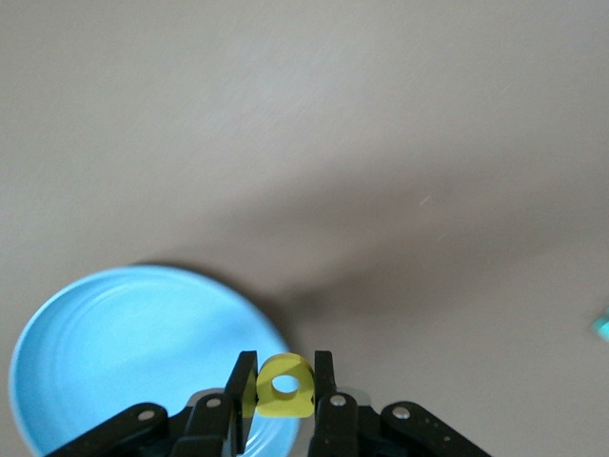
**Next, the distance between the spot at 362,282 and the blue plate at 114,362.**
19.0 centimetres

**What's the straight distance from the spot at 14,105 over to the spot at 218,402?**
roughly 24.2 centimetres

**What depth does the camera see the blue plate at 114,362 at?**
Somewhere near 26.9 centimetres.

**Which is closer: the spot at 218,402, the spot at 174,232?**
That's the spot at 218,402.

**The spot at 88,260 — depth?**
Its depth is about 25.8 centimetres.

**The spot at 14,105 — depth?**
The depth is 23.6 centimetres.

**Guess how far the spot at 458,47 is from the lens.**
Its depth is about 22.6 centimetres.

